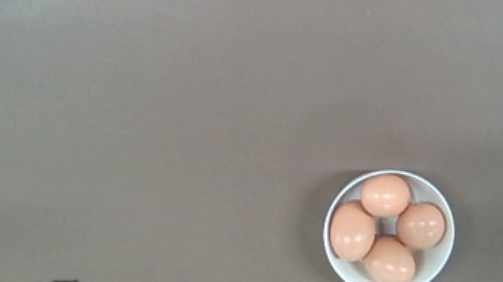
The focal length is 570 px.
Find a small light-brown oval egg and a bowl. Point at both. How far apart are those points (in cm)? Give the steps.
Small light-brown oval egg: at (421, 226), depth ≈ 51.8 cm
Bowl: at (429, 260), depth ≈ 52.8 cm
Gap in the image plane ≈ 3.6 cm
Depth gap = 52.8 − 51.8 = 1.0 cm
Straight-line distance = √(gap in the image plane² + depth gap²) = √(3.6² + 1.0²) = 3.7 cm
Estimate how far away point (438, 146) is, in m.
0.555
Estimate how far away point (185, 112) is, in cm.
54.8
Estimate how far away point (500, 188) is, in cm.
56.0
